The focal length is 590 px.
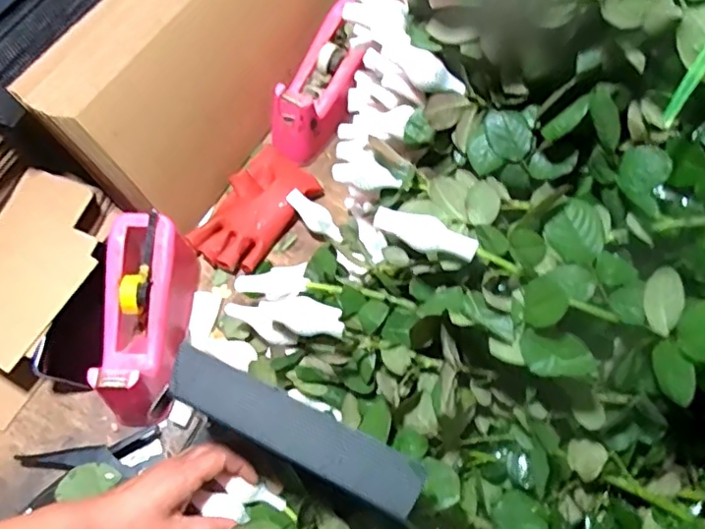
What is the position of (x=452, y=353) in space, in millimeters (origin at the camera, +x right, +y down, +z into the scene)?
(88, 78, 520)

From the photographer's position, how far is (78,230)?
2.100 feet

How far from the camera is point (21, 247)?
63.1 cm

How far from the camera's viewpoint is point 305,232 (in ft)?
2.412

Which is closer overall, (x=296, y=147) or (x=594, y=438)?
(x=594, y=438)

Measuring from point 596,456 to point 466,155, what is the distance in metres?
0.299

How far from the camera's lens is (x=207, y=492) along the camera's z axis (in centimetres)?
55.9

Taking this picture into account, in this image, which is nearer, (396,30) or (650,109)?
(650,109)

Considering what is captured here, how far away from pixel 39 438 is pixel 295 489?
282 mm

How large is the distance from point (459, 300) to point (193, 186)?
396 millimetres

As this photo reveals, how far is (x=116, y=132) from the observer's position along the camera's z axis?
622 mm

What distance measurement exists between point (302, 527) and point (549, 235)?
13.63 inches

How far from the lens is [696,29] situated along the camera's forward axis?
1.341ft

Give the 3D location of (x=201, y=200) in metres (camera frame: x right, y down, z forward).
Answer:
(-0.197, -0.084, 0.767)

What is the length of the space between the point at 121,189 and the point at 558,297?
49.6 cm

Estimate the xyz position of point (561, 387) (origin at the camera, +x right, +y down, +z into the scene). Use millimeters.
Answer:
(191, 113, 539)

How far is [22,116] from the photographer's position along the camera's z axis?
59.9cm

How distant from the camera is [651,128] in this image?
0.479m

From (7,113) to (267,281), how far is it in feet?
1.010

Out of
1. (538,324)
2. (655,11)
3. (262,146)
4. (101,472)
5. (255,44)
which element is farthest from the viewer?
(262,146)

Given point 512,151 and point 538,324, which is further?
point 512,151

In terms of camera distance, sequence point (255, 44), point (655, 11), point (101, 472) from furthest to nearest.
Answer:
point (255, 44), point (101, 472), point (655, 11)

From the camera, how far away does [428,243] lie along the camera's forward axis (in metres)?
0.491
